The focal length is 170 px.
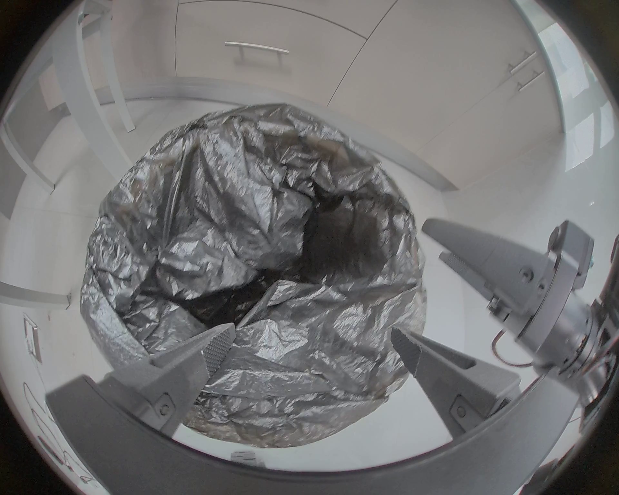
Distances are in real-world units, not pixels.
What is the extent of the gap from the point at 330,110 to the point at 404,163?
44.6 cm

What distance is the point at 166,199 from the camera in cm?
7.8

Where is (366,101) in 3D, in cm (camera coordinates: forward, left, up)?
(36.7, -16.6, 43.1)

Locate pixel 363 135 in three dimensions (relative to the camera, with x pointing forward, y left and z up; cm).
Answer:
(54.2, -20.7, 43.5)

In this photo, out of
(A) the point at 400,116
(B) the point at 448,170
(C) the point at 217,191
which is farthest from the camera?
(B) the point at 448,170

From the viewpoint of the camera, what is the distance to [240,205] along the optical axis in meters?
0.106

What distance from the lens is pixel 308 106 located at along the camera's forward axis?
43.0 centimetres

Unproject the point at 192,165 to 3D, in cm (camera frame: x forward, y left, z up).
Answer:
(8.9, 7.7, 5.5)

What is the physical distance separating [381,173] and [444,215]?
34.97 inches

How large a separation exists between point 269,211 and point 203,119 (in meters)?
0.100

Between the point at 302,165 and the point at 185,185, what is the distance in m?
0.090

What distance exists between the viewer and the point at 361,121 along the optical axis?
439 mm

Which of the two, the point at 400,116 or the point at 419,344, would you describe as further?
the point at 400,116

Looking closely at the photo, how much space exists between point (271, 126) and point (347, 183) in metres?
0.079

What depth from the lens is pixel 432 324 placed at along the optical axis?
0.479 meters

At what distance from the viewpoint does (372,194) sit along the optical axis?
140 mm

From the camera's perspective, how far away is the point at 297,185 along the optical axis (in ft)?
0.433

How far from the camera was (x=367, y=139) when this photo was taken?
0.562 m

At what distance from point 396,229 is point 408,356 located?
10.2 centimetres

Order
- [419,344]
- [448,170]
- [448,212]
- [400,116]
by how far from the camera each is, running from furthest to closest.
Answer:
[448,212] → [448,170] → [400,116] → [419,344]

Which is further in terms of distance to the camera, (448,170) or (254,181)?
(448,170)

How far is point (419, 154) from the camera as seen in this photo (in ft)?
1.731

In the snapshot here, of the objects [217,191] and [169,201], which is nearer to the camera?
[169,201]
